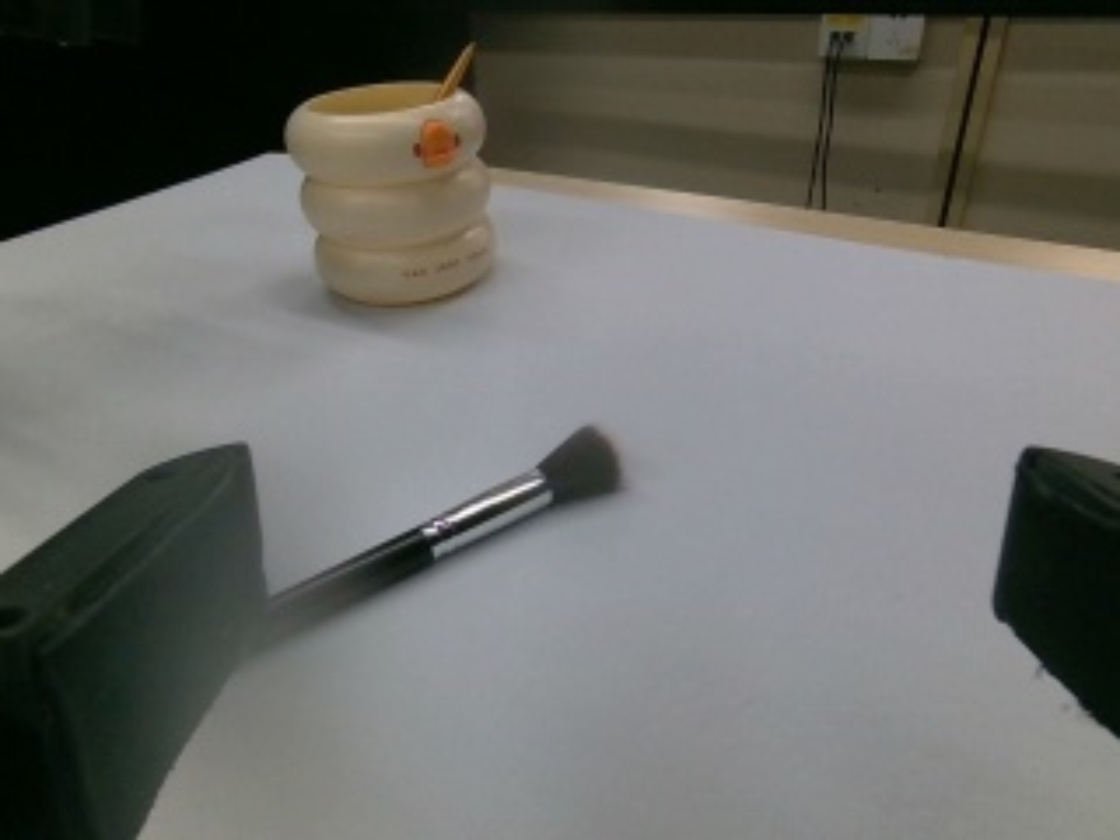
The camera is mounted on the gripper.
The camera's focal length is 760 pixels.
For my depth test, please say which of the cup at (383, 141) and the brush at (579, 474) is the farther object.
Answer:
cup
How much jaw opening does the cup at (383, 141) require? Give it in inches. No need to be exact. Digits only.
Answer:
4
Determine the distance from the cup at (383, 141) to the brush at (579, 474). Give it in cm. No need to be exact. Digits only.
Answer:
20
